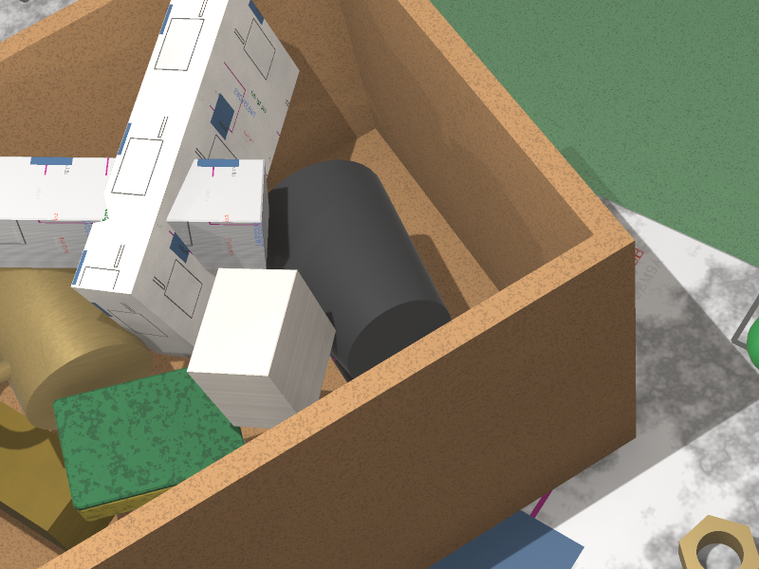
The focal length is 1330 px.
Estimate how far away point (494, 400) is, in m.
0.64
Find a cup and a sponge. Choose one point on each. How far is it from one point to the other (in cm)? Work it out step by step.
Cup: at (353, 261), depth ~ 68.2 cm
Sponge: at (138, 441), depth ~ 67.5 cm
Difference in the image plane ~ 14.3 cm
Depth difference = 68.2 - 67.5 = 0.7 cm
Total distance = sqrt(difference in the image plane**2 + depth difference**2) = sqrt(14.3**2 + 0.7**2) = 14.3 cm
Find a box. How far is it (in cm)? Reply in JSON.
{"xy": [175, 121], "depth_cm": 66.9}
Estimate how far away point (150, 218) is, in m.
0.65
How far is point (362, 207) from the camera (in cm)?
70.7
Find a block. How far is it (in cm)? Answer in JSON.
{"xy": [261, 346], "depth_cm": 61.3}
